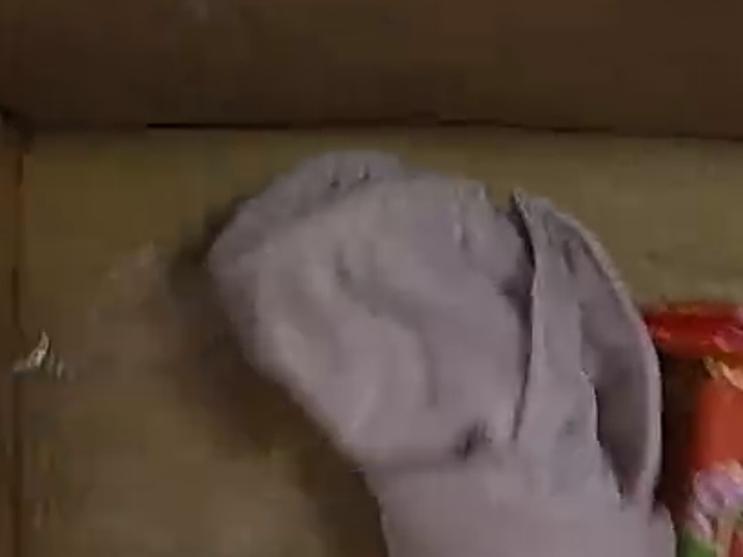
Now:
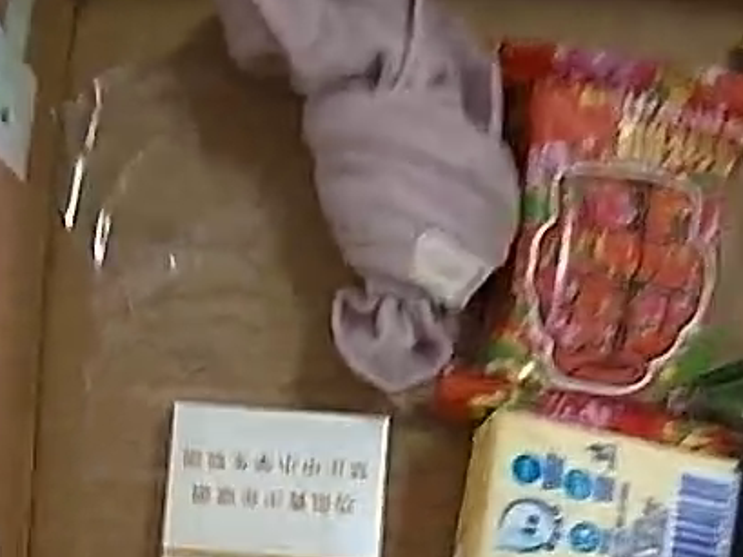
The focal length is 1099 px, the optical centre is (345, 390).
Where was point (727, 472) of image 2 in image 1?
out of view
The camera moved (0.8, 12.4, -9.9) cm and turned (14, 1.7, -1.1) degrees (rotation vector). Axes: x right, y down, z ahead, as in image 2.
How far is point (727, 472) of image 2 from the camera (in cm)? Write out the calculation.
In image 1: out of view, so can't triangulate
Estimated depth ≈ 25.2 cm
